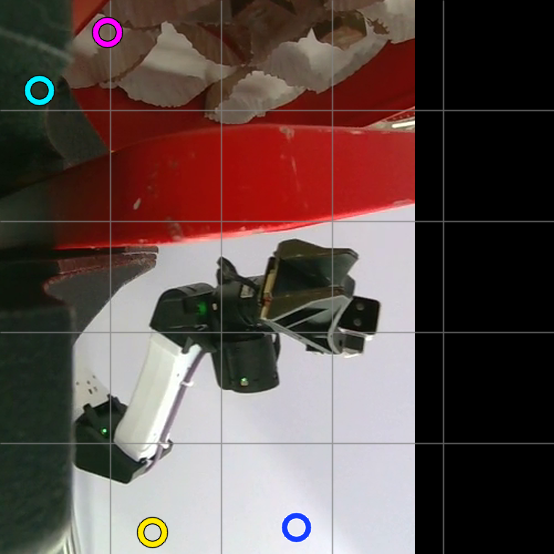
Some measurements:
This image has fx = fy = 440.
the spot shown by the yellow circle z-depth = 99.9cm
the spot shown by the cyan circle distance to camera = 3.9cm
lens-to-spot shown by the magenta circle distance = 23.5cm
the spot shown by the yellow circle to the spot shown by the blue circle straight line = 33.5cm
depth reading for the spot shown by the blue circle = 86.9cm
